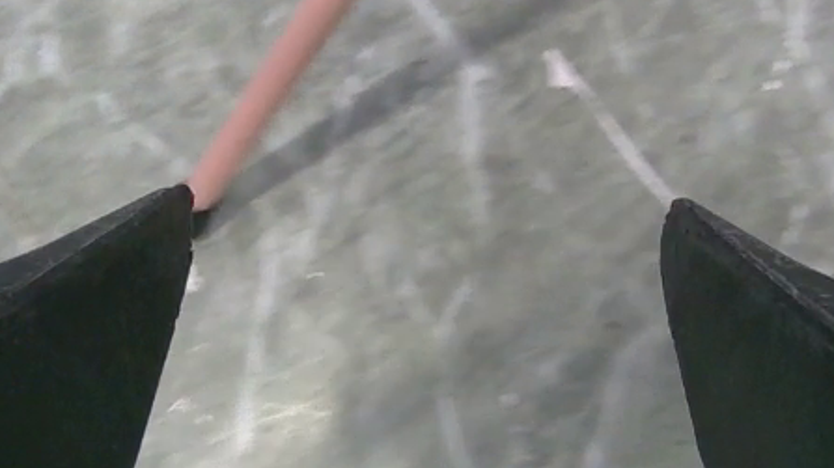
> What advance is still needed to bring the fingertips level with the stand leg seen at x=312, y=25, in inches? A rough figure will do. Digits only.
4
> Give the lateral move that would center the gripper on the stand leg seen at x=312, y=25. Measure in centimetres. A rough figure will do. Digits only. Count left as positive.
4
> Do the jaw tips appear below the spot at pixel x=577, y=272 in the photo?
no
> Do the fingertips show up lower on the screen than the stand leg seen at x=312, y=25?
yes
